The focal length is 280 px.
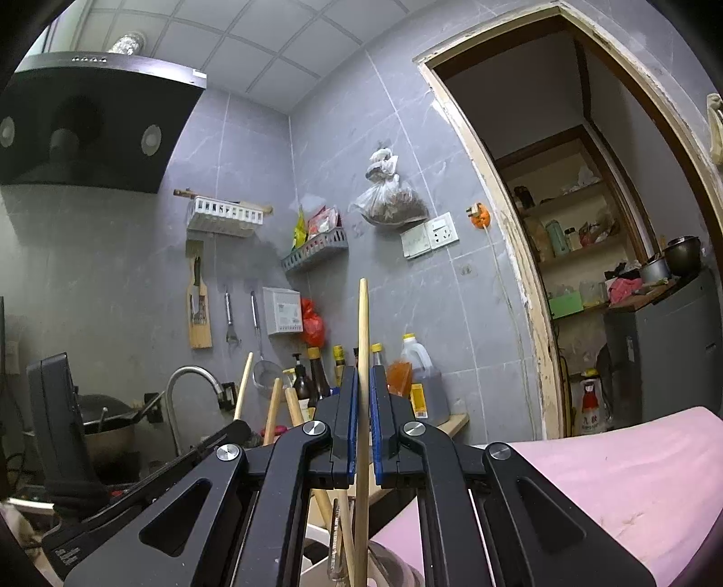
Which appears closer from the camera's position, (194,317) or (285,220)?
(194,317)

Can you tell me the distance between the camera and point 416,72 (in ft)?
2.511

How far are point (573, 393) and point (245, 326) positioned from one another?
1.814 m

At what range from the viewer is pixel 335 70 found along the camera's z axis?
1.055 meters

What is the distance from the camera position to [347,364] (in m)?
0.942

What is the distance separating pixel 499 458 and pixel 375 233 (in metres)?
0.865

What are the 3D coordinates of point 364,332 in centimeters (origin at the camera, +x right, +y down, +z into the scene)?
(0.3, 1.5, 13.9)

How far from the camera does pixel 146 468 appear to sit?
47.1 centimetres

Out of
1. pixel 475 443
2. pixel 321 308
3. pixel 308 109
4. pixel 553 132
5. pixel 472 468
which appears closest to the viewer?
pixel 472 468

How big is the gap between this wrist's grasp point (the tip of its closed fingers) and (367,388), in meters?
0.016

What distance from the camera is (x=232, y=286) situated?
854 mm

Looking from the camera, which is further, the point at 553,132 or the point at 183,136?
the point at 553,132

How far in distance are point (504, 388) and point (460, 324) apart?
0.681 feet

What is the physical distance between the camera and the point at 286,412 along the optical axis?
2.770 ft

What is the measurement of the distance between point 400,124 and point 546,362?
0.862 metres

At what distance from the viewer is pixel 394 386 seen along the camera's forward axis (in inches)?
26.65

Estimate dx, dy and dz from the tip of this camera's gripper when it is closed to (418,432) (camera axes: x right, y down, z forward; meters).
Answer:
(0.018, 0.004, -0.051)

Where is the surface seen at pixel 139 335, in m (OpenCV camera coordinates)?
(-0.600, 0.093, 0.585)

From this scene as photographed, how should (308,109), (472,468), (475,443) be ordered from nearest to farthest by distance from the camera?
1. (472,468)
2. (475,443)
3. (308,109)

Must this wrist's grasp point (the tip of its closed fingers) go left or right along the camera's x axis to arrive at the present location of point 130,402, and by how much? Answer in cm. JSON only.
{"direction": "left", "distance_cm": 60.2}

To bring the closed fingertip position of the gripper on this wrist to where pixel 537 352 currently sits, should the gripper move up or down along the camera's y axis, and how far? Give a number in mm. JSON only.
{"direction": "down", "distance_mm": 88}

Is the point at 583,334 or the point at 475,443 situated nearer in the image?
the point at 475,443

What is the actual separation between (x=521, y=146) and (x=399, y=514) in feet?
7.216

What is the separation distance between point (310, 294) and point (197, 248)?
0.472m

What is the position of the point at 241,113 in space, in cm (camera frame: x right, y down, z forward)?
(-57.7, -92.8, 104.7)

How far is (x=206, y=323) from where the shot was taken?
743 mm

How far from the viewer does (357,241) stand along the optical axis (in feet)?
3.063
